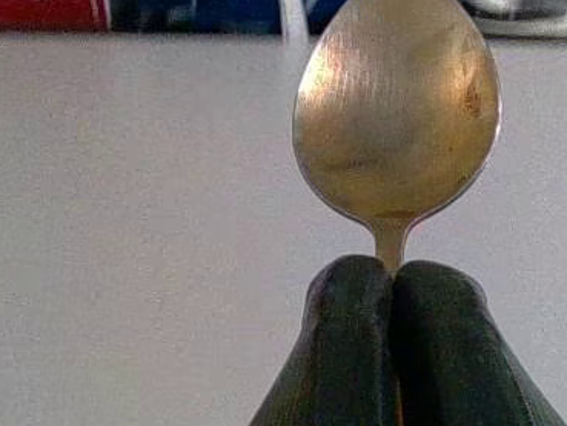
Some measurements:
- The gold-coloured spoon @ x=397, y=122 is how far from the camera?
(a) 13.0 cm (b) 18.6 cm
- a
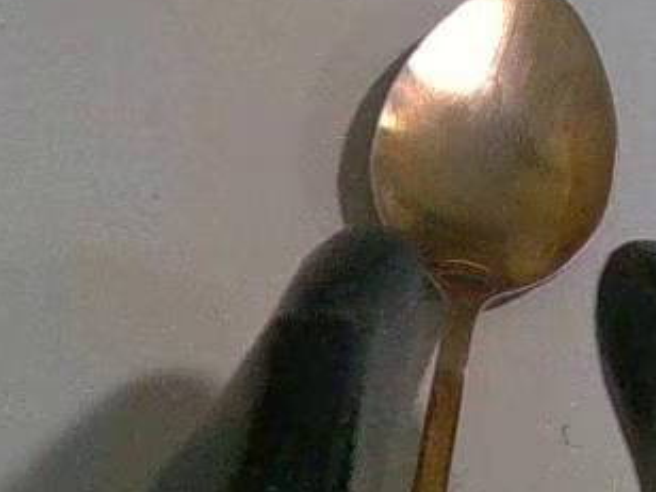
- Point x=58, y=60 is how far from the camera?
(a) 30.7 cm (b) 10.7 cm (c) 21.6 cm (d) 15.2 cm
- d
